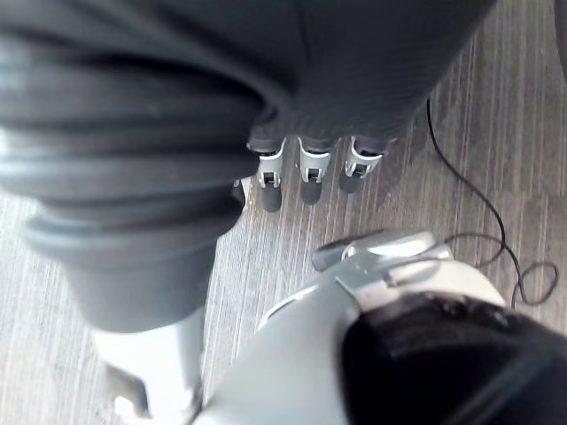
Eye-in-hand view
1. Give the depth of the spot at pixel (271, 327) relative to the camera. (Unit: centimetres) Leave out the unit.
10.1
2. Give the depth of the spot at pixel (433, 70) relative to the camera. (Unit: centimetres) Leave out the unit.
6.8
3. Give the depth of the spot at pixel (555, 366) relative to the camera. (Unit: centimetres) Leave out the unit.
6.0
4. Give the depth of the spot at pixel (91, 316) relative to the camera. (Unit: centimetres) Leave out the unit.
6.0
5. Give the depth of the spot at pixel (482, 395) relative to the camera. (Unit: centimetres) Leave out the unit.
6.2
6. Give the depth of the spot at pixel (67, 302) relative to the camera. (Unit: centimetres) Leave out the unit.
59.6
